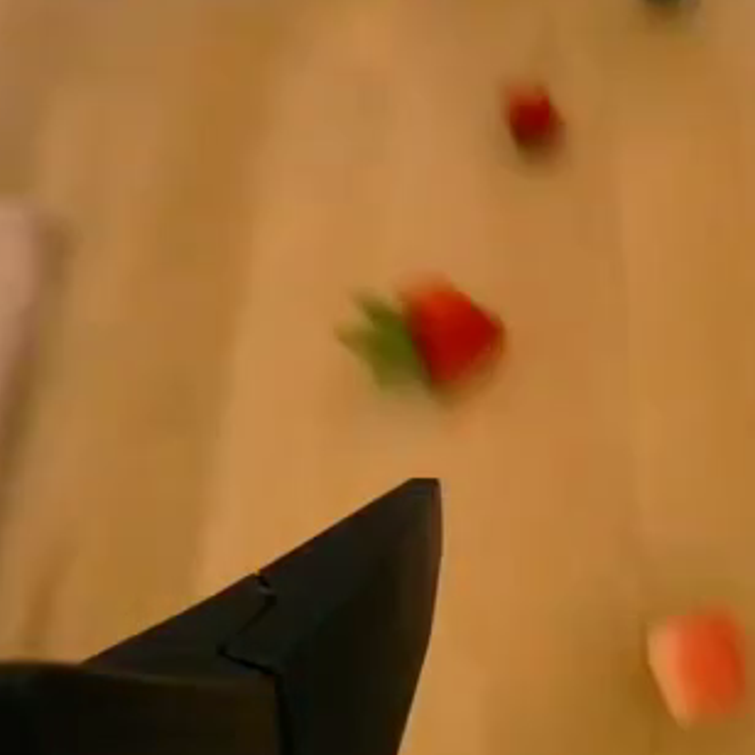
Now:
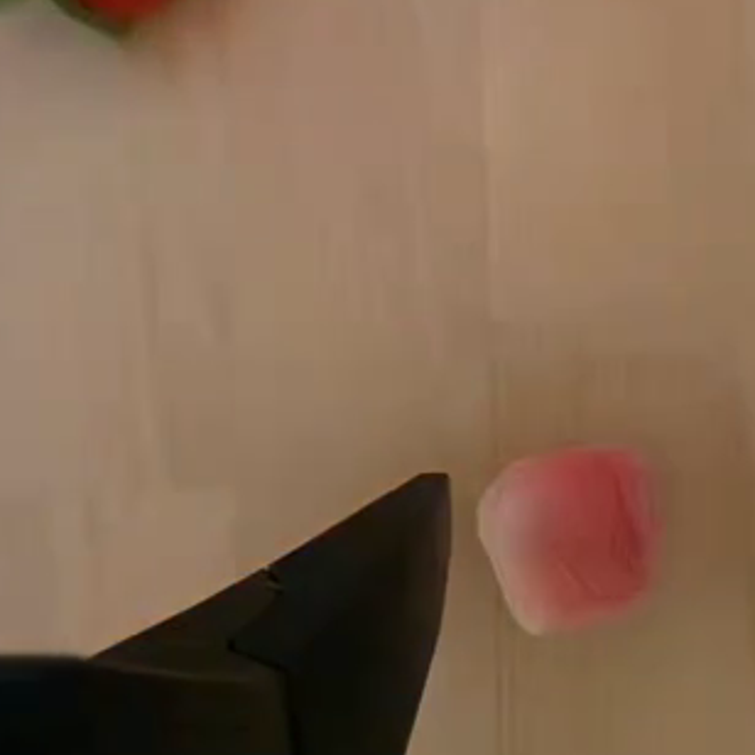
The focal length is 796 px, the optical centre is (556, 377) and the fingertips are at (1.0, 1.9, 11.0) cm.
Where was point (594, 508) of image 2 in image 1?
[716, 647]
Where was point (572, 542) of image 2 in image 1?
[703, 667]
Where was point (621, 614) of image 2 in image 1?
[730, 713]
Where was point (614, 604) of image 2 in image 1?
[727, 706]
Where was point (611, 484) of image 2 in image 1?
[720, 628]
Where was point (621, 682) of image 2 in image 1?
out of view
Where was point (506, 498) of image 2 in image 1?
[664, 639]
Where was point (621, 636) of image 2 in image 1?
[728, 731]
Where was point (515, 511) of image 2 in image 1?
[671, 646]
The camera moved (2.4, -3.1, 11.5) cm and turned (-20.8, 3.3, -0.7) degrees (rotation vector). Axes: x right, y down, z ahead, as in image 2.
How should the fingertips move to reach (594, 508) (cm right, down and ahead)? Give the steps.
Match in image 1: (716, 647)
Lens distortion: small
Without the rotation = (716, 647) rotated by (20.8, -3.3, 0.7) degrees = (660, 349)
Parallax in y = 349 - 508 = -159 px
Pixels from centre = 349 - 377 = -28 px
Depth = (focal length * move down - pixels from centre * move ahead) / parallax = (796 * (-3.1) - (-28) * 11.5) / (-159) = (-2467.6 - (-322)) / (-159) = -2145.6 / (-159) = 13.5 cm
Right of the camera = (x - centre x) * depth / focal length = (594 - 556) * 13.5 / 796 = 0.6 cm
Down from the camera = (y - centre y) * depth / focal length = (508 - 377) * 13.5 / 796 = 2.2 cm
From the fingertips = (right, down, depth) - fingertips = (0.6, 2.2, 13.5) - (1.0, 1.9, 11.0) = (-0.4, 0.3, 2.5) cm
If I closed now, would that point be between the fingertips? no
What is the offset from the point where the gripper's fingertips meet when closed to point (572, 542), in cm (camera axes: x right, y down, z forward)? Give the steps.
Match in image 1: (703, 667)
Lens distortion: small
Without the rotation = (703, 667) rotated by (20.8, -3.3, 0.7) degrees = (647, 366)
Parallax in y = 366 - 542 = -176 px
Pixels from centre = 366 - 377 = -11 px
Depth = (focal length * move down - pixels from centre * move ahead) / parallax = (796 * (-3.1) - (-11) * 11.5) / (-176) = (-2467.6 - (-126.5)) / (-176) = -2341.1 / (-176) = 13.3 cm
Right of the camera = (x - centre x) * depth / focal length = (572 - 556) * 13.3 / 796 = 0.3 cm
Down from the camera = (y - centre y) * depth / focal length = (542 - 377) * 13.3 / 796 = 2.8 cm
From the fingertips = (right, down, depth) - fingertips = (0.3, 2.8, 13.3) - (1.0, 1.9, 11.0) = (-0.7, 0.9, 2.3) cm
If I closed now, would that point be between the fingertips? no
